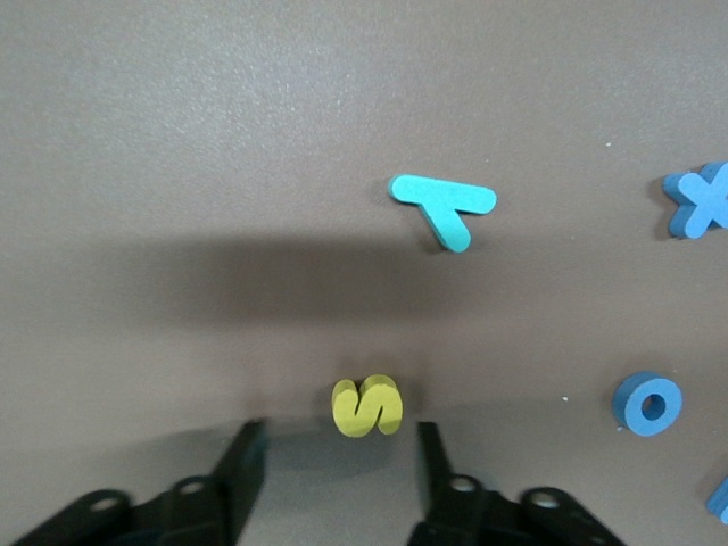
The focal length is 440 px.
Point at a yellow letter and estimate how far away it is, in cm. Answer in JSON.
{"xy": [378, 403], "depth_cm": 15.1}
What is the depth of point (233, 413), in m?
0.15
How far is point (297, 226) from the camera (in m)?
0.14
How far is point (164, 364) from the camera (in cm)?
14.3
